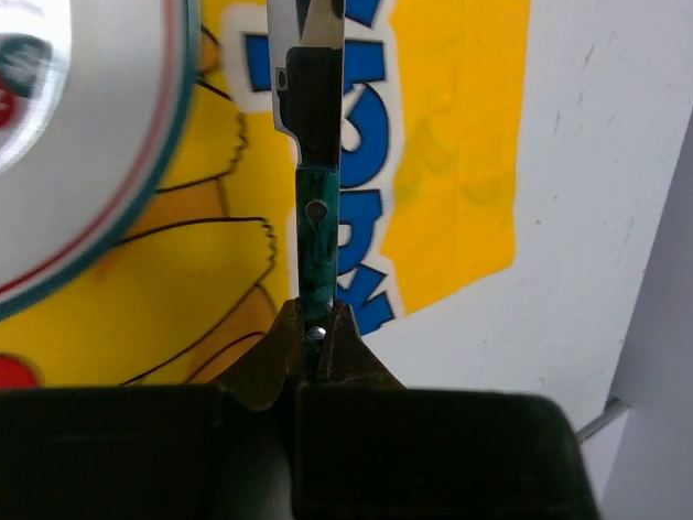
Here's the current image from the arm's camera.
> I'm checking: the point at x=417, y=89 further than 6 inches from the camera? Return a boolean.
True
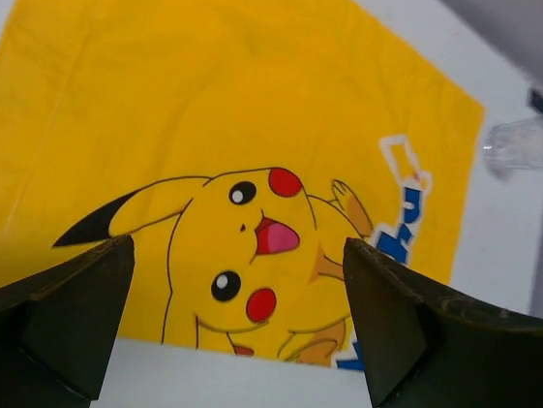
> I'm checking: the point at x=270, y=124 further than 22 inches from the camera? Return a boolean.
False
